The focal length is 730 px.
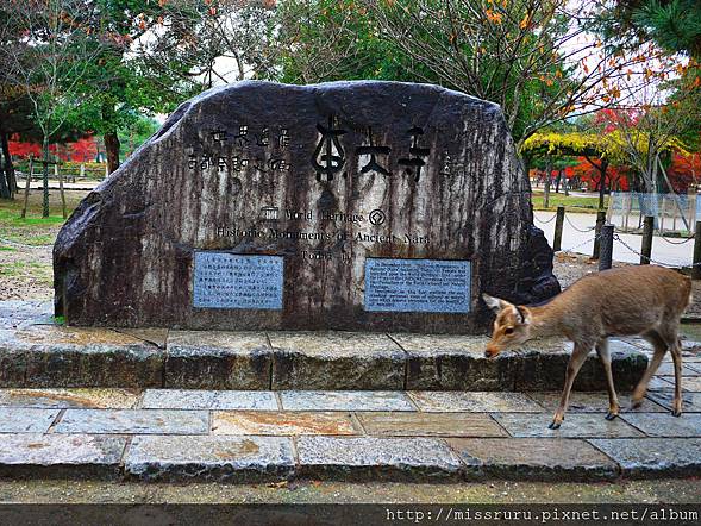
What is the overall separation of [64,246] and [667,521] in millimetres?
4877

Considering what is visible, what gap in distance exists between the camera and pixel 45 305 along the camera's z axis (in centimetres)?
823

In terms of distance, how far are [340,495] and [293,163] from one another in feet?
10.5

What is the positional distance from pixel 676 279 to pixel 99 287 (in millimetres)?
4662

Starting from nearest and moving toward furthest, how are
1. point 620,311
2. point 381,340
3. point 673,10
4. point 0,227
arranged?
point 620,311 → point 381,340 → point 673,10 → point 0,227

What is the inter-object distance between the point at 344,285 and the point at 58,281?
8.06 ft

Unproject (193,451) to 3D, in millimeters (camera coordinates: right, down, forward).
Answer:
(-942, 1130, 4381)

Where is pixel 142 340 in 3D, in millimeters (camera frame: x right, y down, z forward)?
(-1649, 617, 5785)

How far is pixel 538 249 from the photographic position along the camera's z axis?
6.88 meters

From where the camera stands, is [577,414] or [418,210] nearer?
[577,414]

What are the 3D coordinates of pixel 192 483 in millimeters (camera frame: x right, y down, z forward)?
(-906, 1264, 4185)

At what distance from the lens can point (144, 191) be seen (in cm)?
618

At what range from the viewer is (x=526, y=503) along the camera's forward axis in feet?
13.6

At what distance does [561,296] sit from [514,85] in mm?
9693

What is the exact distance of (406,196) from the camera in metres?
6.61

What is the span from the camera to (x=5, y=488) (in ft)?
13.1

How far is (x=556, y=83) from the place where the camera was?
15120mm

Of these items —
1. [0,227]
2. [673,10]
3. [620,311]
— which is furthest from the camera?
[0,227]

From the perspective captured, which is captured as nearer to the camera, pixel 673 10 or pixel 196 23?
pixel 673 10

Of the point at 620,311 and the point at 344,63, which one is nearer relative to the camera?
the point at 620,311

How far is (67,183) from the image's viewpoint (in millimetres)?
44770

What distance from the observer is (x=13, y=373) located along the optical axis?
17.5 feet

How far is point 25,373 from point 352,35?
565 inches
